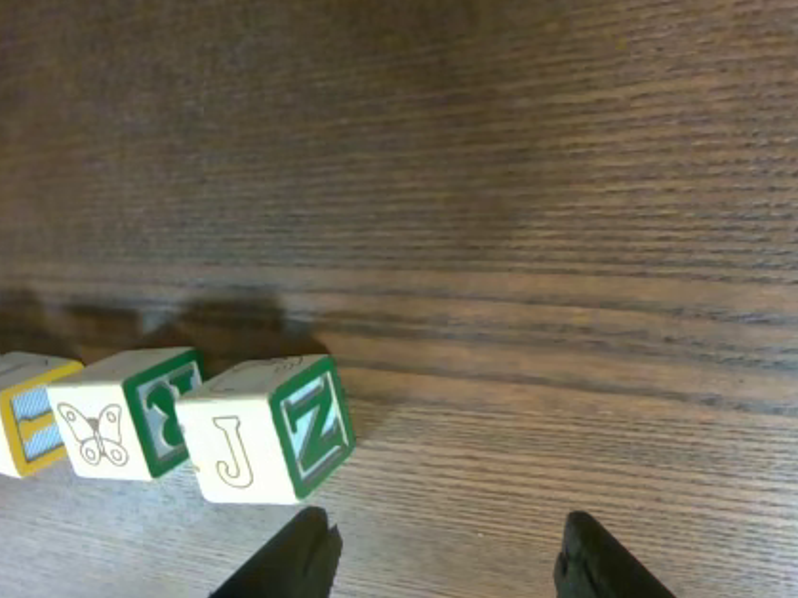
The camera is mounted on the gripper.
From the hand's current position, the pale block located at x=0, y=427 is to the left.
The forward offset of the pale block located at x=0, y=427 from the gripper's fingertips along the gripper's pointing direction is eight centimetres.
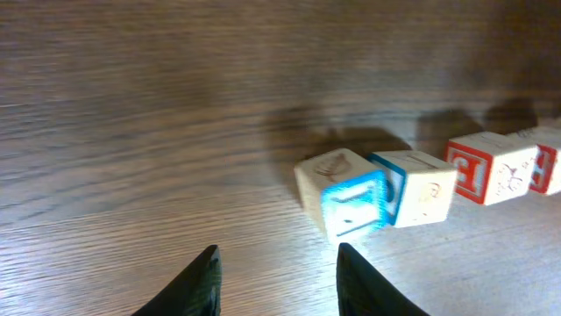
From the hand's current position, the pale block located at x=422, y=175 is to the right.
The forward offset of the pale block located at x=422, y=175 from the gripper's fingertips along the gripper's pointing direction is four centimetres.
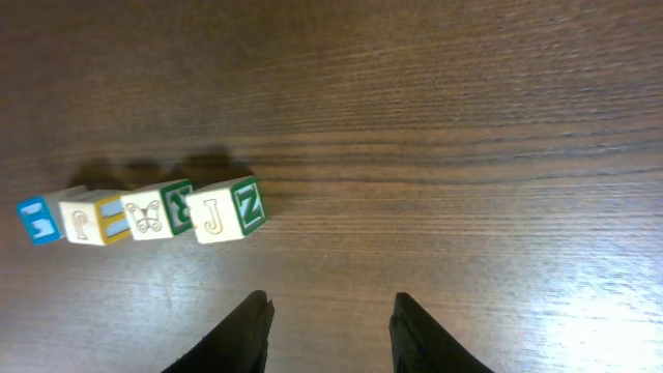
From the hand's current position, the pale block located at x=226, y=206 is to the left.
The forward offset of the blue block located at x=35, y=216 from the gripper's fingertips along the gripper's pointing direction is twelve centimetres.
